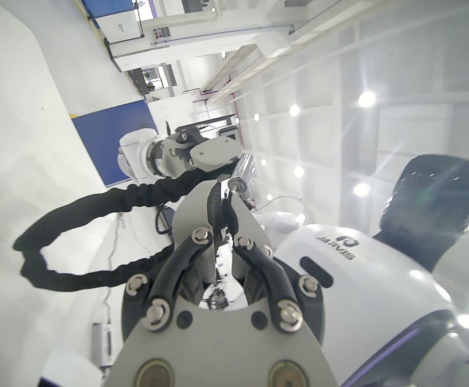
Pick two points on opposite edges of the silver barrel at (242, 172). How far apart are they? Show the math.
Real size: about 1.6 cm
Endpoints: (234, 169), (251, 177)
Apparent size = sqrt((251 - 234)^2 + (177 - 169)^2) = 19 px
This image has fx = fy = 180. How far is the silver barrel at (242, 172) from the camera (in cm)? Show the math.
Depth = focal length * real size / apparent size = 180 * 1.6 / 19 = 15.2 cm
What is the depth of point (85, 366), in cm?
52.8
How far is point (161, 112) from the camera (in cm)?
619.6
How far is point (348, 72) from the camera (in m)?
4.108
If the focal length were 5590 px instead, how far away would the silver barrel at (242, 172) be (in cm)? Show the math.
Depth = focal length * real size / apparent size = 5590 * 1.6 / 19 = 470.7 cm
